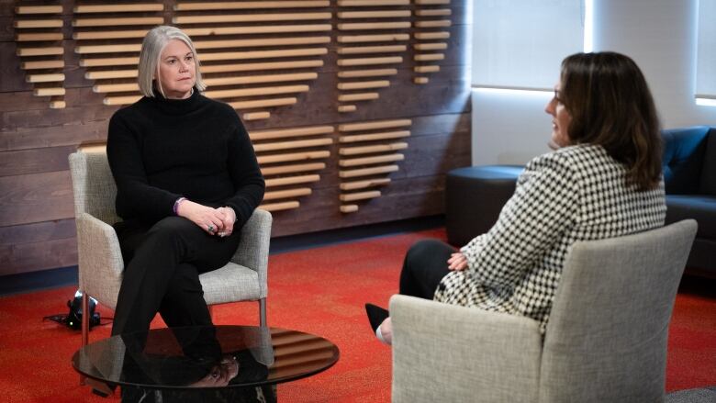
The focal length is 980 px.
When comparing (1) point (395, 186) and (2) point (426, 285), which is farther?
(1) point (395, 186)

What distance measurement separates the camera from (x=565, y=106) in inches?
94.3

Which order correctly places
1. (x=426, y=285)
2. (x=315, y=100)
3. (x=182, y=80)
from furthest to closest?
(x=315, y=100)
(x=182, y=80)
(x=426, y=285)

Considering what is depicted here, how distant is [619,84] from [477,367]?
2.50 feet

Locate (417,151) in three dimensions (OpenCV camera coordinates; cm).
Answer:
(42, -36, 700)

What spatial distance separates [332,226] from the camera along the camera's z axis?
6.70 meters

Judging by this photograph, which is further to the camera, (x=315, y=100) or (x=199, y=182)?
(x=315, y=100)

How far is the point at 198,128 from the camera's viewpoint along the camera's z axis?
386 centimetres

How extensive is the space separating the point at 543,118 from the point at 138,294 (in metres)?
3.86

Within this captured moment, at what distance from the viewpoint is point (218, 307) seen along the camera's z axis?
5.09m

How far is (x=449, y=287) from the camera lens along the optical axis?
2668 mm

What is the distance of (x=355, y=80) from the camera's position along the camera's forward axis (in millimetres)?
6602

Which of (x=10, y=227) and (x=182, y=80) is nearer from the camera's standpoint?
(x=182, y=80)

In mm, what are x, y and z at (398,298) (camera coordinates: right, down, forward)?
(104, 248, 2502)

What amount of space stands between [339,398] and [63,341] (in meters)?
1.52

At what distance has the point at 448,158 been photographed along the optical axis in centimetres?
717

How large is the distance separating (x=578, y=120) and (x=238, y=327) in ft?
4.52

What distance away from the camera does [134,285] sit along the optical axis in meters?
3.39

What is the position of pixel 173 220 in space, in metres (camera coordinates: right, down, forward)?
(-0.68, 0.07, 3.60)

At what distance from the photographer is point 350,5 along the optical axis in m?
6.42

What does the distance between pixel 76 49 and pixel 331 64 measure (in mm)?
1730

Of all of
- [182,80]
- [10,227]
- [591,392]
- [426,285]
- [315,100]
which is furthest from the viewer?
[315,100]

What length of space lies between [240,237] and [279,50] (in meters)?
2.53
